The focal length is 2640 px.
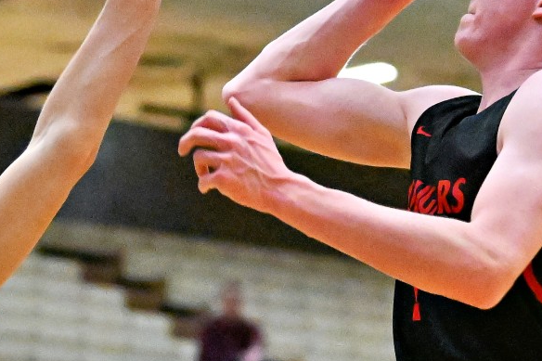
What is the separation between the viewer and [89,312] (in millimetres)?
26412

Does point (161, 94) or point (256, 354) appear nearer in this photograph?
point (256, 354)

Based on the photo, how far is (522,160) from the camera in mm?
3745

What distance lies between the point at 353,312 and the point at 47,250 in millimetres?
3714

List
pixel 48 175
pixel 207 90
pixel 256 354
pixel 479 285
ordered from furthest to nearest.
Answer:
pixel 207 90 > pixel 256 354 > pixel 48 175 > pixel 479 285

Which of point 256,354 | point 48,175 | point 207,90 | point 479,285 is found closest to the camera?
point 479,285

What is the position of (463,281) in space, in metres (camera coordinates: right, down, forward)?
(0.26, 0.14, 3.57)

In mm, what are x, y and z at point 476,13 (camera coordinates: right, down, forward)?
(342, -278, 4397)

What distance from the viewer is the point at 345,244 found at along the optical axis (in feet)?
12.0

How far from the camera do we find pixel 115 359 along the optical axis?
2512 cm

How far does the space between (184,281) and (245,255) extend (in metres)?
1.54

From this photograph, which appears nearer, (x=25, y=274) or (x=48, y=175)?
(x=48, y=175)

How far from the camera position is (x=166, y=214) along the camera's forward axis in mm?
25985

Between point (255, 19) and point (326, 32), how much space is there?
61.4 ft

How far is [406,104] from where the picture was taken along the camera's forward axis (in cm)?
479

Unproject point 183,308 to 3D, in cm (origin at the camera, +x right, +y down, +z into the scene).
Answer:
(-92, 134, 2771)

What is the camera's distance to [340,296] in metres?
30.2

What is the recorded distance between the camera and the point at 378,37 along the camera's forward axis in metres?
24.7

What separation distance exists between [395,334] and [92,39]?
0.93 m

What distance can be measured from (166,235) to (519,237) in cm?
2379

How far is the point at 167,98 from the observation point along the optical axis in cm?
2987

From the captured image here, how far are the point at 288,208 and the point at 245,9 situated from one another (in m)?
19.6

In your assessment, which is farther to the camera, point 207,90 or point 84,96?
point 207,90
